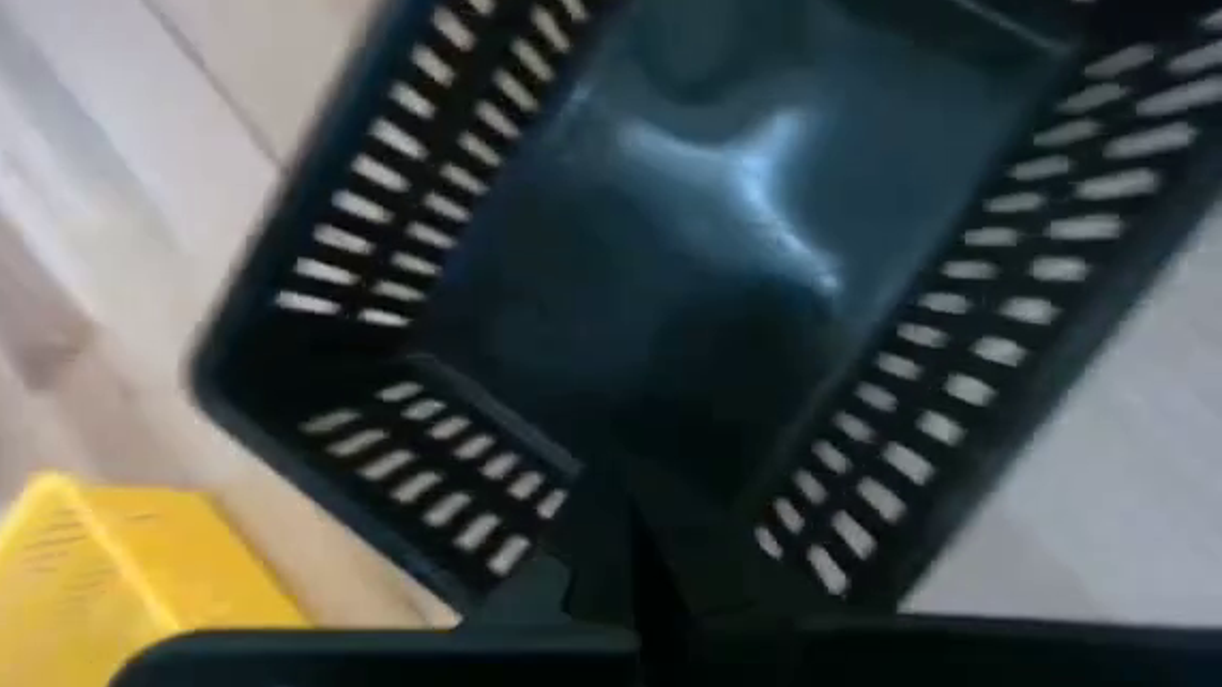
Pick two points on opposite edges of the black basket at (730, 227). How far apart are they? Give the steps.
Real size ≈ 14.8 cm
Edge pixels: (230, 294), (1137, 294)
Apparent size = 1137 - 230 = 907 px
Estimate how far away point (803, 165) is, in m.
0.160
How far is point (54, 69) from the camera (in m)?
0.253
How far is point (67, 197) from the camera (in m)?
0.252
